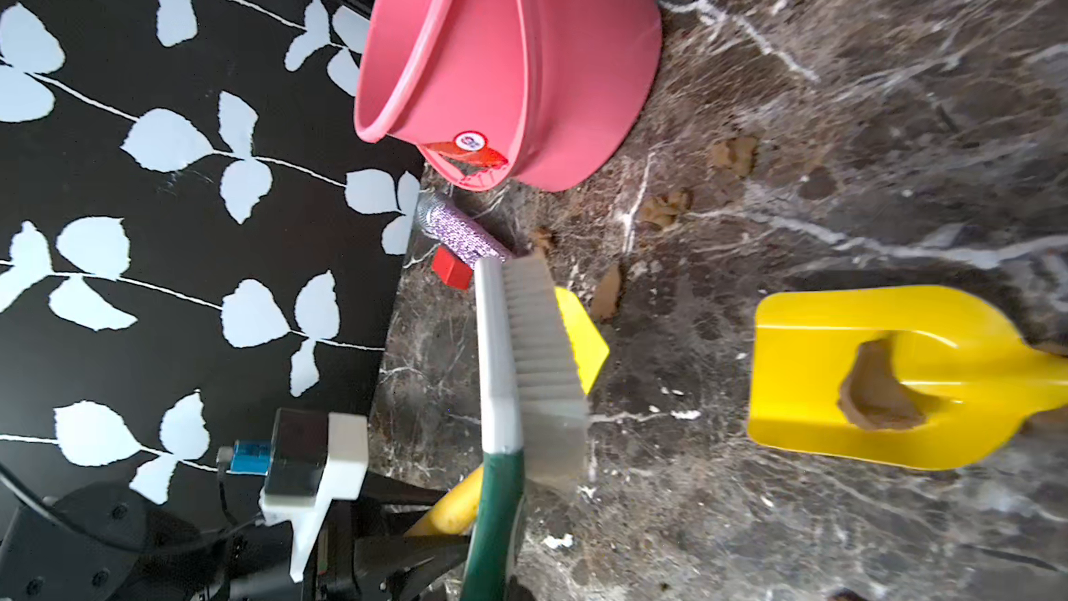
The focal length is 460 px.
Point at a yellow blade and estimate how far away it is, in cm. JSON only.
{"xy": [982, 382], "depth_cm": 16.7}
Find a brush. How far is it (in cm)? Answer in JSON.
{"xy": [531, 393], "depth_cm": 11.8}
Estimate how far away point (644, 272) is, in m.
0.322
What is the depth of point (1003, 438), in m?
0.161
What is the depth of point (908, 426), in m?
0.178
